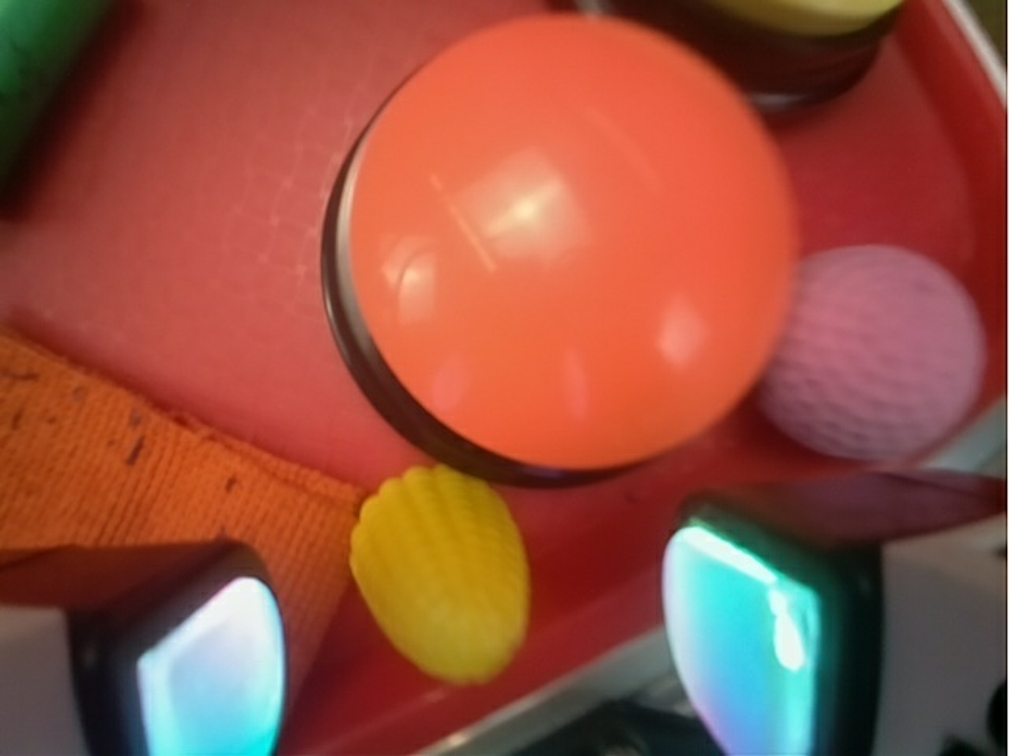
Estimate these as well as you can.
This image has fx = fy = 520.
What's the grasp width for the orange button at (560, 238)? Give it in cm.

6.9 cm.

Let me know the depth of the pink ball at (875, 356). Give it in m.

0.079 m.

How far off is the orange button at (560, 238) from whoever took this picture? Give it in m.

0.075 m.

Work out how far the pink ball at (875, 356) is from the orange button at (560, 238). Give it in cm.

5.4 cm.

